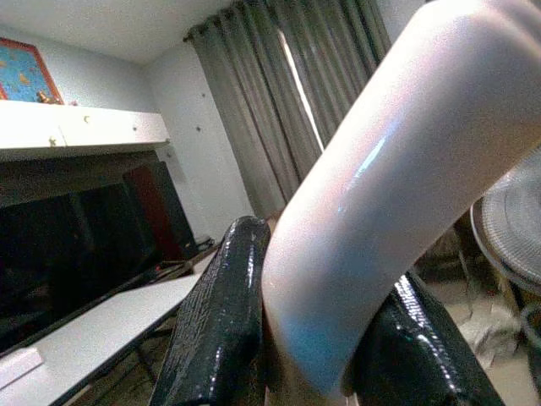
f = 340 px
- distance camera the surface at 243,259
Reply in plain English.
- The range from the camera to the surface at 243,259 is 6.8 cm.
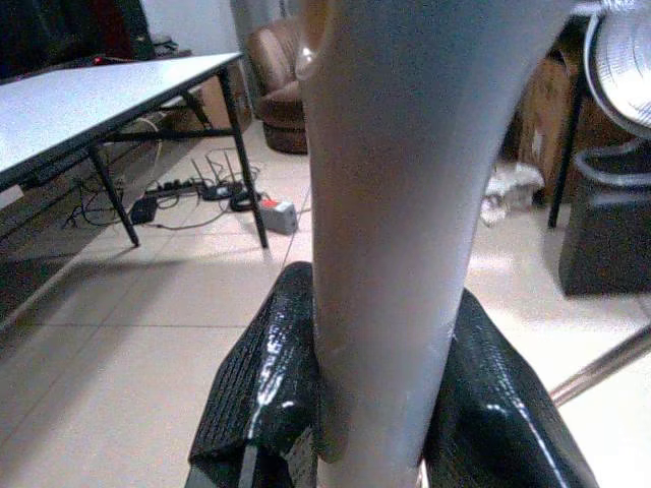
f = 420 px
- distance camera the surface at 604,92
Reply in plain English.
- The range from the camera to the surface at 604,92 is 94.2 cm.
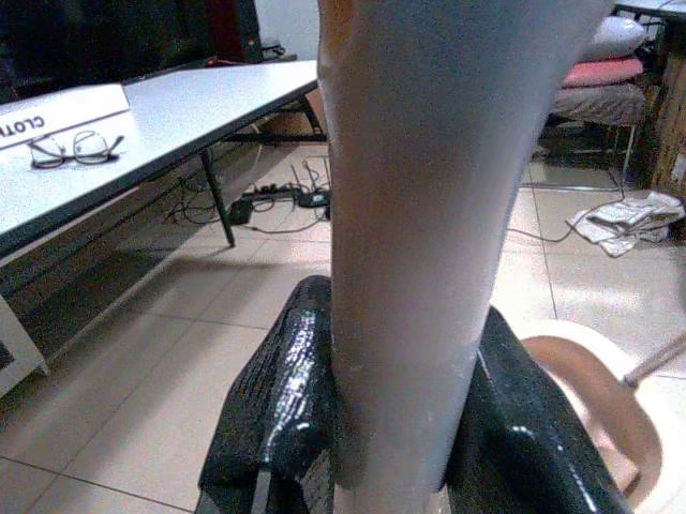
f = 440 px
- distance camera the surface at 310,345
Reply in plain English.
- The range from the camera to the surface at 310,345 is 6.6 cm.
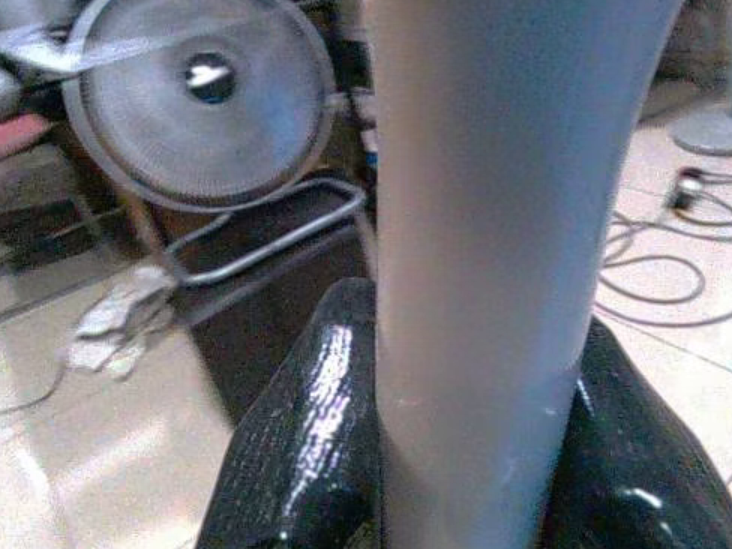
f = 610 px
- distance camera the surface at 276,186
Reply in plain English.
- The range from the camera to the surface at 276,186 is 108.1 cm.
